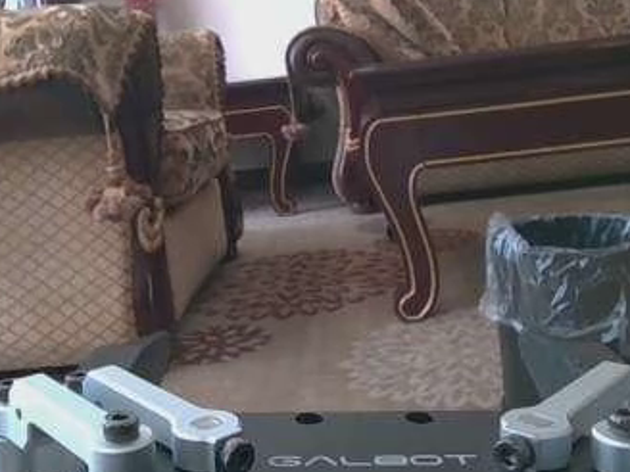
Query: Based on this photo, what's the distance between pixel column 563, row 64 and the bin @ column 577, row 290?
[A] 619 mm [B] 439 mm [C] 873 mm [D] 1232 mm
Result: A
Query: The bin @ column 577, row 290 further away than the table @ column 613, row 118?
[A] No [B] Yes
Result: A
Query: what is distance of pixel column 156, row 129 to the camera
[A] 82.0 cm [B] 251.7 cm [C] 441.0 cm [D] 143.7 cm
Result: D
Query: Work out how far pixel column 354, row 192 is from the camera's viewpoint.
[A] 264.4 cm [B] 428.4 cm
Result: A
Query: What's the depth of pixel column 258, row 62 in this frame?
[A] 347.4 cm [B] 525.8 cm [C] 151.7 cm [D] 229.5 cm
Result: A
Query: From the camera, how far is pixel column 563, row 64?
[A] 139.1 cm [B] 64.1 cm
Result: A
